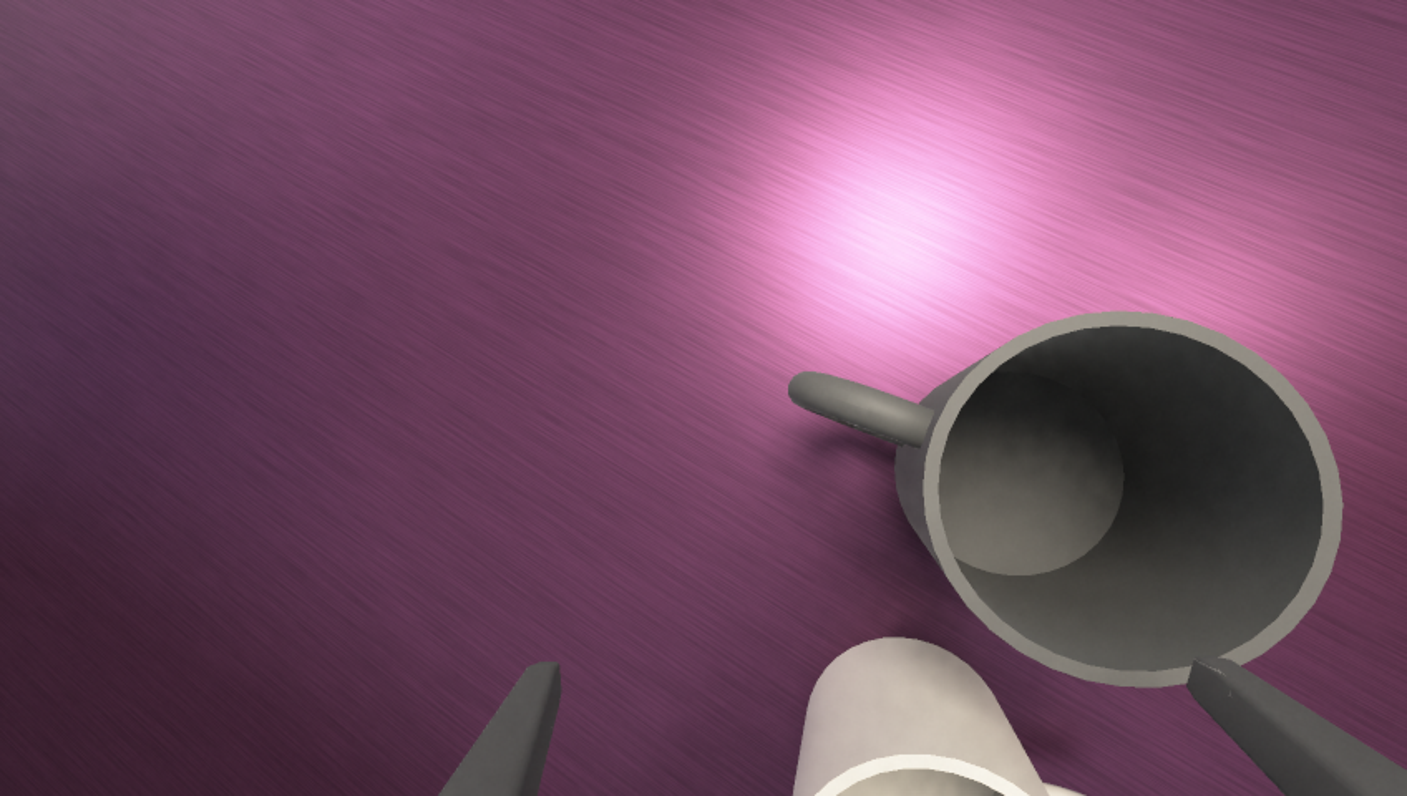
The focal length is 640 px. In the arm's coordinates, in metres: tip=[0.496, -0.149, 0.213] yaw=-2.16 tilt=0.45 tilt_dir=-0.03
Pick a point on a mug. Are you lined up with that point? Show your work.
Mug: at (1114, 493)
Going straight down, the gripper lands at: (863, 536)
Gap right in the picture: about 0.078 m
Gap up in the picture: about 0.018 m
Picture right, in the arm's axes = (cos(yaw), sin(yaw)) = (cos(-2.16), sin(-2.16)) = (-0.556, -0.831)
Picture up, in the arm's axes = (-sin(yaw), cos(yaw)) = (0.831, -0.556)
Move = gap right * picture right + gap up * picture up = 0.078 * (-0.556, -0.831) + 0.018 * (0.831, -0.556) = (-0.028, -0.075) m
Goal = tip + move = (0.496, -0.149) + (-0.028, -0.075) = (0.468, -0.224) m
Length of the move = sqrt((-0.028)^2 + (-0.075)^2) = 0.080 m
Lined up (within 0.02 m)? 0.080 >= 0.02, so no
